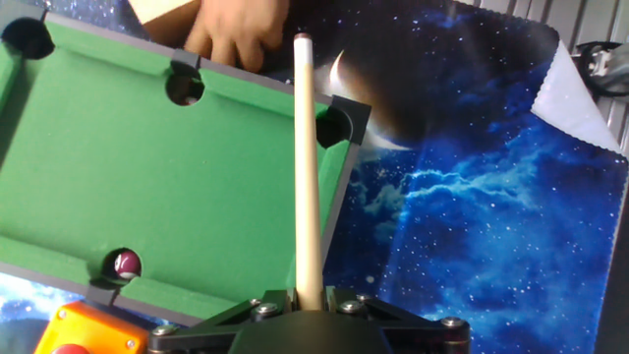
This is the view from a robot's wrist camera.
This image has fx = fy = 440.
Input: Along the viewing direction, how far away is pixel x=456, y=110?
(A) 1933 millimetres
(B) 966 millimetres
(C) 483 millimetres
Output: C
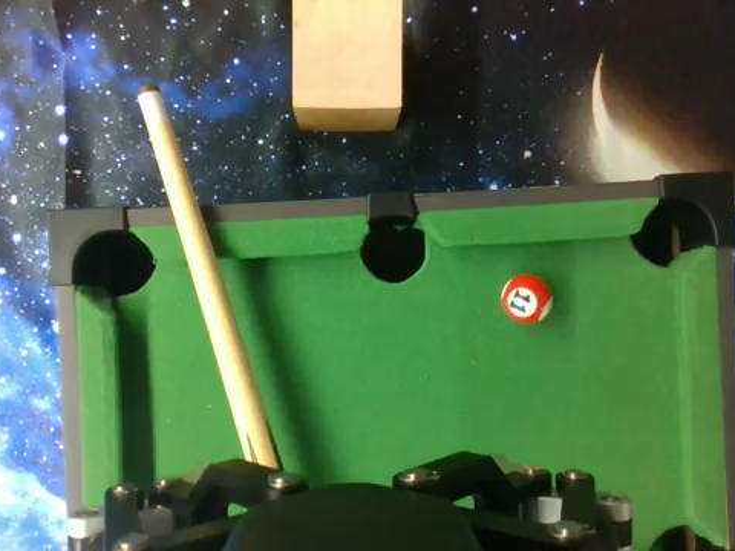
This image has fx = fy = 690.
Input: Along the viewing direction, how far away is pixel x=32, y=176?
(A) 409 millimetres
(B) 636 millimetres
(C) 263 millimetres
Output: A
